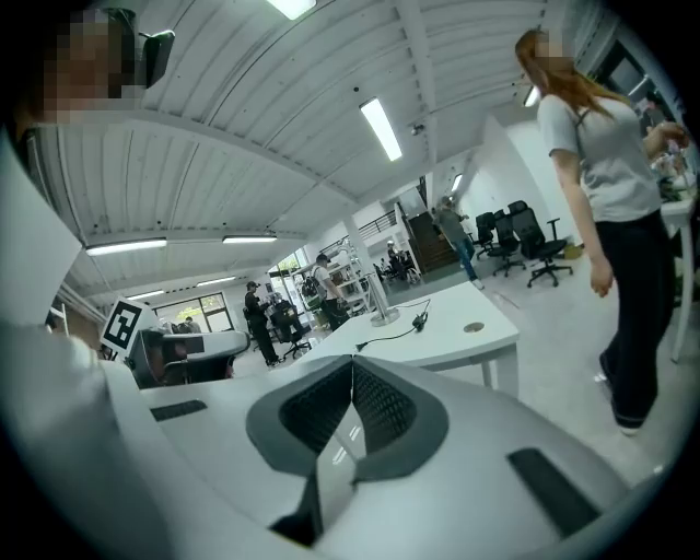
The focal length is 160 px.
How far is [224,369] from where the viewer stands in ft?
0.506

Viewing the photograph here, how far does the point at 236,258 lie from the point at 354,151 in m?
4.099

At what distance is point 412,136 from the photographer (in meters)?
2.169

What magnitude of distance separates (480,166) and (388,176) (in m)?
2.240

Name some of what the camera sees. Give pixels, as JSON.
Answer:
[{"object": "standing person", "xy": [607, 208]}]

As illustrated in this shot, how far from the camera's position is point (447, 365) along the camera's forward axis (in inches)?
13.48

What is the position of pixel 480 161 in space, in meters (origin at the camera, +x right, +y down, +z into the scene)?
(2.910, -2.594, 2.700)

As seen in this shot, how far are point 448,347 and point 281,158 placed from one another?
2547 millimetres

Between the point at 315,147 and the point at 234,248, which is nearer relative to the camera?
the point at 315,147

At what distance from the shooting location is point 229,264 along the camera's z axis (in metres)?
4.193

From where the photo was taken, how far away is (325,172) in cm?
249.7

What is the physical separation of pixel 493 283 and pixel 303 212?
4036mm

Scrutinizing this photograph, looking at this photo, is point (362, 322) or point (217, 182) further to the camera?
point (217, 182)

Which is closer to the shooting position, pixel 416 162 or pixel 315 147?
pixel 315 147

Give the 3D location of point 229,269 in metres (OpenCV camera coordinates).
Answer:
(-3.552, -0.191, 4.150)

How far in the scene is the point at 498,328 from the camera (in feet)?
1.041

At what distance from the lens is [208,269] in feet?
12.205

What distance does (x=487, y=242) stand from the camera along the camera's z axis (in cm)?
323.1
